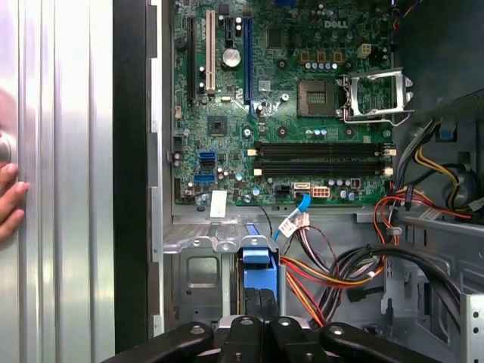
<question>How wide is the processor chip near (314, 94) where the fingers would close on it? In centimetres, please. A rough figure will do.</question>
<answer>4 cm.</answer>
